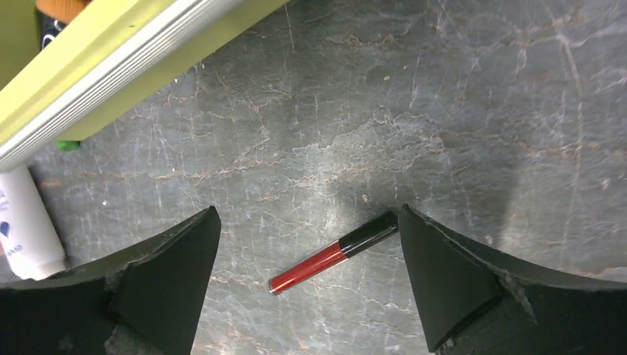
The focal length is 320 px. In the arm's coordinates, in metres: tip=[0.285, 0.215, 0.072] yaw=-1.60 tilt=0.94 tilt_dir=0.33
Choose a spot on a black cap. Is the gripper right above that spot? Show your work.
Black cap: pixel (369, 232)
Where the gripper would land: (352, 201)
Error right in the picture ≈ 0.014 m
Error up in the picture ≈ -0.018 m
Picture right, in the arm's axes = (cos(yaw), sin(yaw)) = (cos(-1.60), sin(-1.60)) = (-0.029, -1.000)
Picture up, in the arm's axes = (-sin(yaw), cos(yaw)) = (1.000, -0.029)
Move = error right × picture right + error up × picture up = 0.014 × (-0.029, -1.000) + (-0.018) × (1.000, -0.029) = (-0.018, -0.013) m
New position = tip + move = (0.285, 0.215) + (-0.018, -0.013) = (0.267, 0.202) m
Distance to move = √((-0.018)² + (-0.013)²) = 0.022 m
Lined up (within 0.02 m)? 0.022 ≥ 0.02, so no
